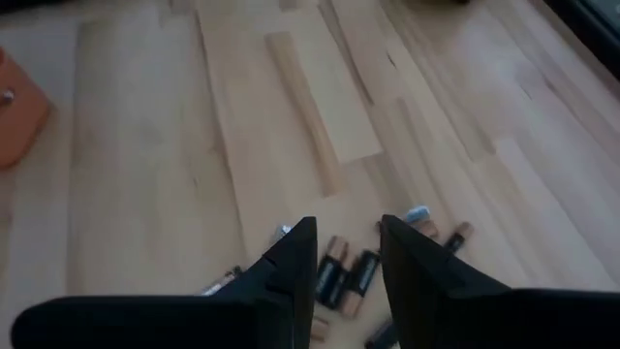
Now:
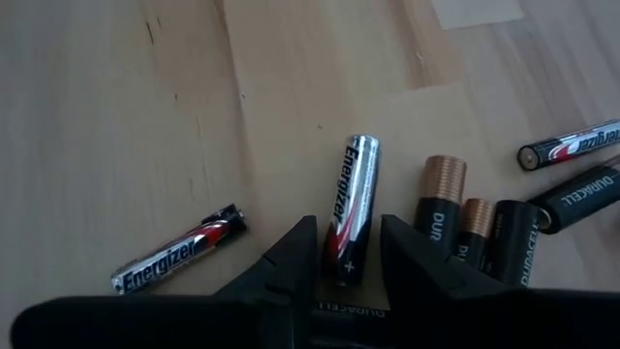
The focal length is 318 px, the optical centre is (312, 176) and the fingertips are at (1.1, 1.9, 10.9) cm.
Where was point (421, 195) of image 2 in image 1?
[326, 254]
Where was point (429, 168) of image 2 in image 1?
[332, 241]
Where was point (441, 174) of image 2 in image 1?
[332, 244]
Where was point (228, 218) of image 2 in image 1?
[236, 272]
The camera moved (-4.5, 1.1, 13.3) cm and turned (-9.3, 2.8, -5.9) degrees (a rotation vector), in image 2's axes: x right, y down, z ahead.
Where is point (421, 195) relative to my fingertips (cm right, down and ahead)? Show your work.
Match in image 1: (326, 254)
Lens distortion: small
Corrected for the turn = (326, 254) rotated by (9.3, -2.8, 5.9) degrees = (305, 201)
Parallax in x = 305 - 421 = -116 px
Pixels from centre = 305 - 312 = -7 px
Depth = (focal length * move right - pixels from centre * move ahead) / parallax = (318 * (-4.5) - (-7) * 13.3) / (-116) = (-1431 - (-93.1)) / (-116) = -1337.9 / (-116) = 11.5 cm
Right of the camera = (x - centre x) * depth / focal length = (421 - 312) * 11.5 / 318 = 3.9 cm
Down from the camera = (y - centre y) * depth / focal length = (195 - 176) * 11.5 / 318 = 0.7 cm
From the fingertips = (right, down, depth) - fingertips = (3.9, 0.7, 11.5) - (1.1, 1.9, 10.9) = (2.8, -1.2, 0.6) cm
Is that point where the fingertips would close? maybe
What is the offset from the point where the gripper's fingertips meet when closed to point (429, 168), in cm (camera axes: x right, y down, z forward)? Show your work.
Match in image 1: (332, 241)
Lens distortion: small
Corrected for the turn = (332, 241) rotated by (9.3, -2.8, 5.9) degrees = (312, 189)
Parallax in x = 312 - 429 = -117 px
Pixels from centre = 312 - 312 = 0 px
Depth = (focal length * move right - pixels from centre * move ahead) / parallax = (318 * (-4.5) - 0 * 13.3) / (-117) = (-1431 - 0) / (-117) = -1431 / (-117) = 12.2 cm
Right of the camera = (x - centre x) * depth / focal length = (429 - 312) * 12.2 / 318 = 4.5 cm
Down from the camera = (y - centre y) * depth / focal length = (168 - 176) * 12.2 / 318 = -0.3 cm
From the fingertips = (right, down, depth) - fingertips = (4.5, -0.3, 12.2) - (1.1, 1.9, 10.9) = (3.4, -2.2, 1.3) cm
Is that point where the fingertips would close? no
